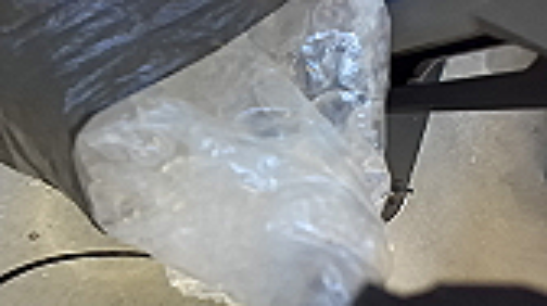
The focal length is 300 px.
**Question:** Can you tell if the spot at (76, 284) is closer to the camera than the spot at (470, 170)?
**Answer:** yes

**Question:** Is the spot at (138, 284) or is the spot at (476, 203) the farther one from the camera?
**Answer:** the spot at (476, 203)

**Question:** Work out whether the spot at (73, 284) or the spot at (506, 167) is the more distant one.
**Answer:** the spot at (506, 167)

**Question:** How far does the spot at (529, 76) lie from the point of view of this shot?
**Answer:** 187 mm

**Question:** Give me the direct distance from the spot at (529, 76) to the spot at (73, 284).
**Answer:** 779 mm

